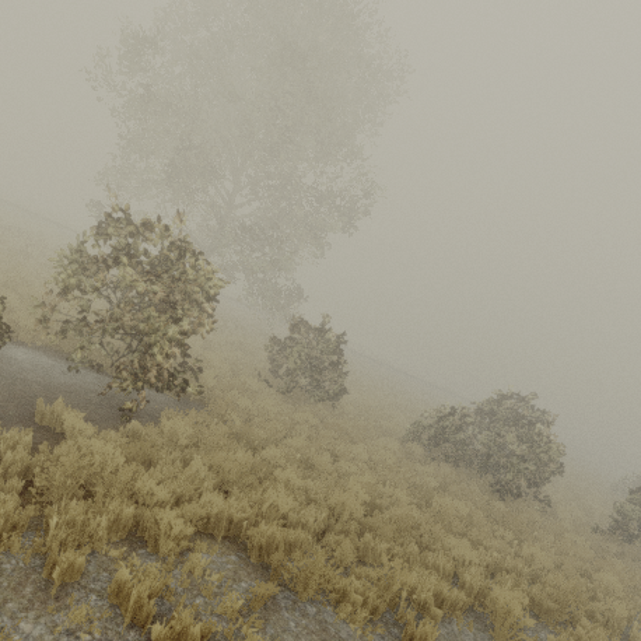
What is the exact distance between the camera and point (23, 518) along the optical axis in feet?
13.3

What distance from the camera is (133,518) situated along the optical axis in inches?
205

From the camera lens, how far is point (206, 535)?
562 cm

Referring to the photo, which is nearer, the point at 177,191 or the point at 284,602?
the point at 284,602

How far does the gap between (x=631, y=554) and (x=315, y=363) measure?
11353mm

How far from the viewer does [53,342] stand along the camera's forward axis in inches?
355

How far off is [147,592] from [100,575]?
0.72 m

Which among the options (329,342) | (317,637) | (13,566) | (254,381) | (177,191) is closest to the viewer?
(13,566)

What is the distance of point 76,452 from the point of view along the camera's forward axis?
220 inches

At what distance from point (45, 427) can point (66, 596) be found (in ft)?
12.2

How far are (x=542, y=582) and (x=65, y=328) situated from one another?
1052 centimetres

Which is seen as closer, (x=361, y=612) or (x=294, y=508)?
(x=361, y=612)

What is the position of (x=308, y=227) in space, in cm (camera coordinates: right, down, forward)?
(-59, -460, 2338)

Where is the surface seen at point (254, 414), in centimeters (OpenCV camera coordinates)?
(-175, 255, 1166)

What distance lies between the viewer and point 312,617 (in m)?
4.69

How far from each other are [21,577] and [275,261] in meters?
20.3

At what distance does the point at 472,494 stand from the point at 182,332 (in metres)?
8.75

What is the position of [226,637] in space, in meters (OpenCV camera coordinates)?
(-0.88, 2.97, 3.93)

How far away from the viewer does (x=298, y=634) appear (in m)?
4.35

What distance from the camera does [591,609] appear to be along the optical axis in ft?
25.4

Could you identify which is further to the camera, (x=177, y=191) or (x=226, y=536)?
(x=177, y=191)

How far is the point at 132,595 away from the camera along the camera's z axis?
140 inches

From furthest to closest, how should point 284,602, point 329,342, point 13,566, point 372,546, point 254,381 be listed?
point 329,342, point 254,381, point 372,546, point 284,602, point 13,566
